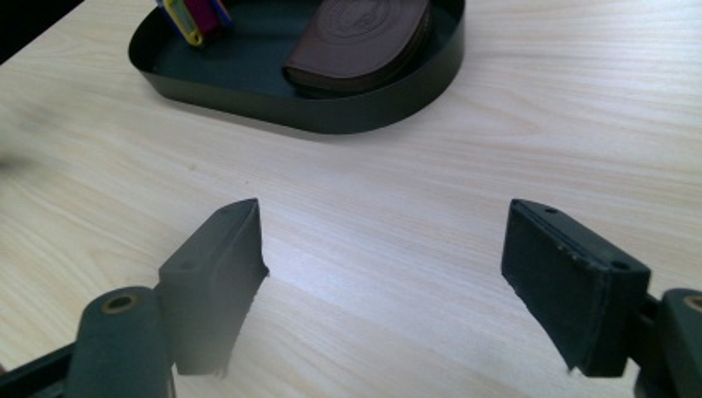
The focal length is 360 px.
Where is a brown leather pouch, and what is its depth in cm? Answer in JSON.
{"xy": [365, 37], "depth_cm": 23.4}
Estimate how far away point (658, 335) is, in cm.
6.2
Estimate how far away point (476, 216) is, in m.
0.180
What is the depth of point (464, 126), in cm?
21.2
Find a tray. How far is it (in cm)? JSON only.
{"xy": [222, 67], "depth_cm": 31.1}
